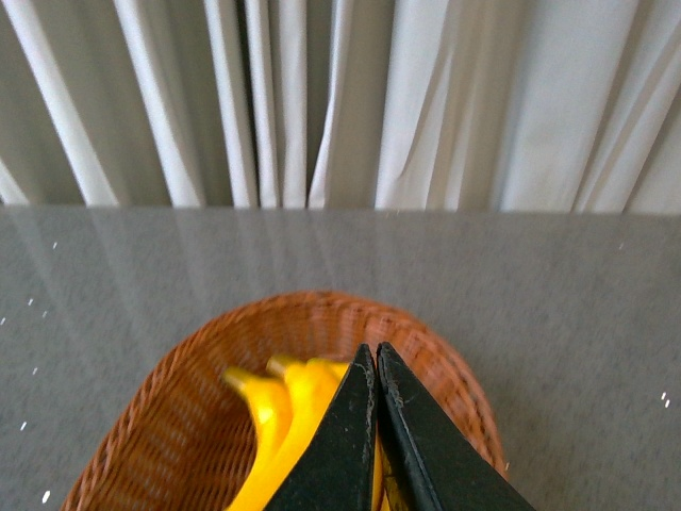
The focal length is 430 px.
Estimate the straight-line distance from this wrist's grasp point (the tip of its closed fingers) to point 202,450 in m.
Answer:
0.273

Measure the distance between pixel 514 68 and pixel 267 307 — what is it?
0.427 meters

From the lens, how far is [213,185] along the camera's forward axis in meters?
0.675

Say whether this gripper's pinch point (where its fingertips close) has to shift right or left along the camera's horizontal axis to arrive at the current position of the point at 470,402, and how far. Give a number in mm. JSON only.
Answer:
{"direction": "right", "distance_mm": 80}

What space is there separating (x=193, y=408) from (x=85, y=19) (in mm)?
525

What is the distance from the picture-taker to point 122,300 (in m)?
0.471

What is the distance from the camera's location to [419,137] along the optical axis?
1.824ft

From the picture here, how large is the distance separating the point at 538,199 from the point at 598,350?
0.277 m

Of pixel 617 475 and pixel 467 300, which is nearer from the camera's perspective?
pixel 617 475

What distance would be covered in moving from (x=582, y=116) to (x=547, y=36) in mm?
108

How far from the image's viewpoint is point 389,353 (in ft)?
0.304

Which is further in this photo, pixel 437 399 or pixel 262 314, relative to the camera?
pixel 262 314

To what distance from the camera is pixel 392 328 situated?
35.4 centimetres

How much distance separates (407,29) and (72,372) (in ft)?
1.600

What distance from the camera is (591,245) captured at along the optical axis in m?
0.563

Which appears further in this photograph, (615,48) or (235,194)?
(235,194)

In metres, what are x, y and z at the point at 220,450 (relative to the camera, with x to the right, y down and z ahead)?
(-0.091, 0.144, 0.318)

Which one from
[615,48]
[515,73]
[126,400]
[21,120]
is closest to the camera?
[126,400]

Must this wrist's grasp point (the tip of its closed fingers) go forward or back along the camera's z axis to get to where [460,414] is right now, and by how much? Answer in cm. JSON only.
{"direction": "forward", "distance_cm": 19.1}

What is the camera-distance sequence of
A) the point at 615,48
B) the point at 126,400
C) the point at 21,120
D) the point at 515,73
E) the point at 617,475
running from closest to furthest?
the point at 617,475 → the point at 126,400 → the point at 615,48 → the point at 515,73 → the point at 21,120

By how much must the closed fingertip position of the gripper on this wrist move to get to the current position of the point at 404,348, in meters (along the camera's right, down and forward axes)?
(0.045, 0.050, 0.249)

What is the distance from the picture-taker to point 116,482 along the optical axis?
255 millimetres

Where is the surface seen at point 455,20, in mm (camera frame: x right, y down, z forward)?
(124, -259, 455)

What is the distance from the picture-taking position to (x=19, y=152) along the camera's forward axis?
0.631 m

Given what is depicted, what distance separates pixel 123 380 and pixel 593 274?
525 mm

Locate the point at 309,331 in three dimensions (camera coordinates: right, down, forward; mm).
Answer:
(-29, 64, 380)

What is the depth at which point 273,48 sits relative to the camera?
524 millimetres
